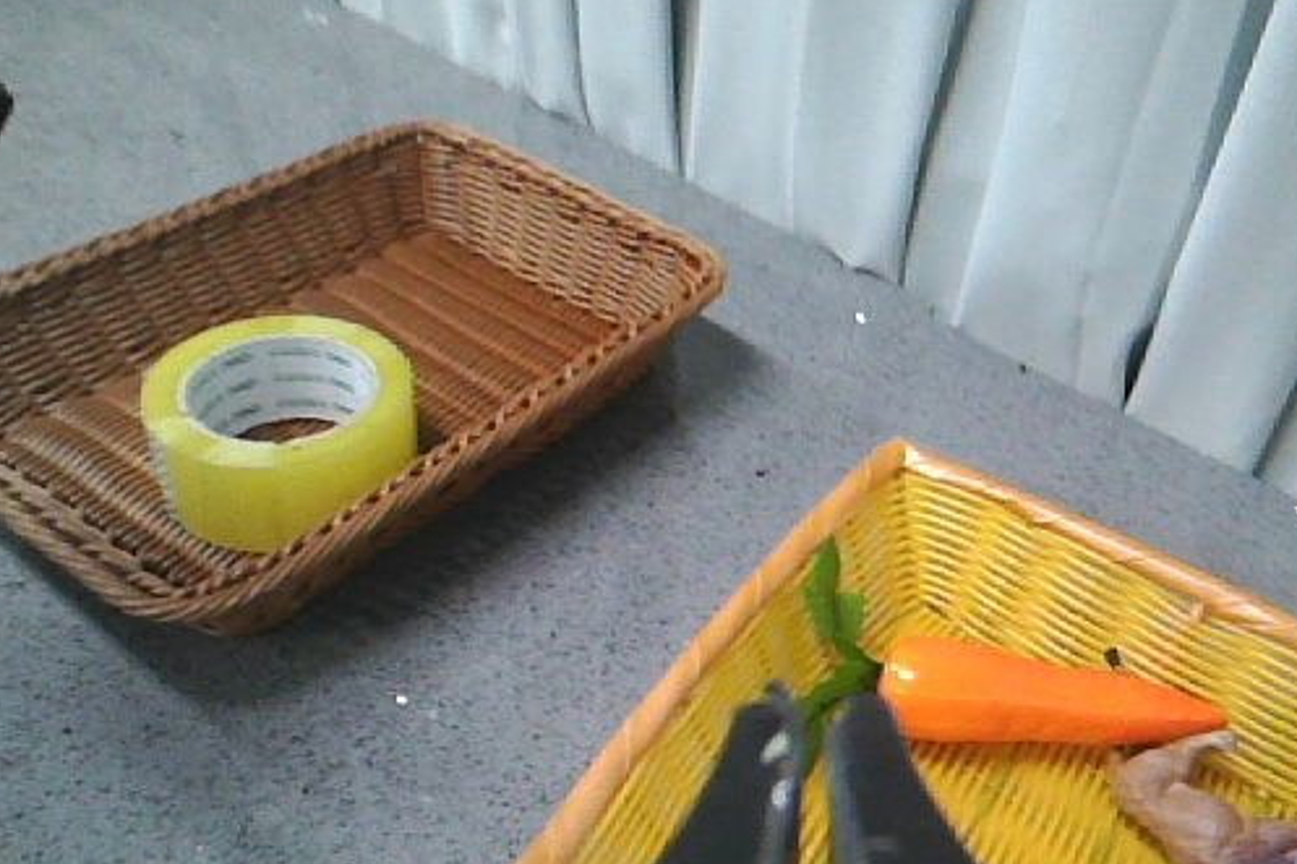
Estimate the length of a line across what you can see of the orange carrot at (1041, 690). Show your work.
Actual size ≈ 12.4 cm
Edges: (880, 688), (1188, 693)
Apparent size = √((1188 - 880)² + (693 - 688)²) = 308 px
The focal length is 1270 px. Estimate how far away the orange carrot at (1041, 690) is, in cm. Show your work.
Depth = focal length × actual size / apparent size = 1270 × 12.4 / 308 = 51.1 cm
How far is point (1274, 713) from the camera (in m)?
0.513
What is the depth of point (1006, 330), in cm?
74.3
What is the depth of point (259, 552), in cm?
54.3
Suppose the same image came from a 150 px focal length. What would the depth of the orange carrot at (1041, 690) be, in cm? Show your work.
Depth = focal length × actual size / apparent size = 150 × 12.4 / 308 = 6.0 cm
